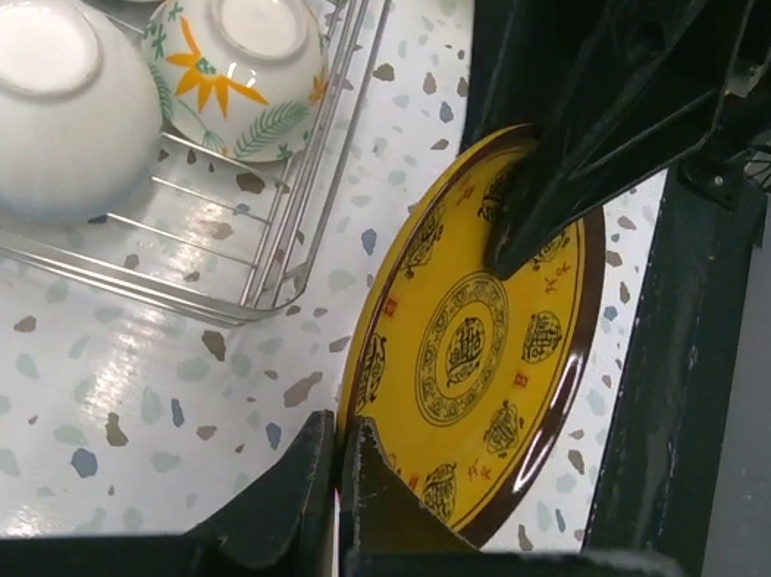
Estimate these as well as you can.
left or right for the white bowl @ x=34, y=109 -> To grasp the white bowl @ x=34, y=109, the jaws have to slide left.
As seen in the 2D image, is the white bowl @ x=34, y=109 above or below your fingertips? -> In the 2D image, the white bowl @ x=34, y=109 is above the fingertips.
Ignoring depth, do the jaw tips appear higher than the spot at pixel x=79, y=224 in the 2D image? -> No.
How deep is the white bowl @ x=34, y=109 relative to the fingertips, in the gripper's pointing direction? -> The approach-axis offset between the TCP and the white bowl @ x=34, y=109 is 0.163 meters.
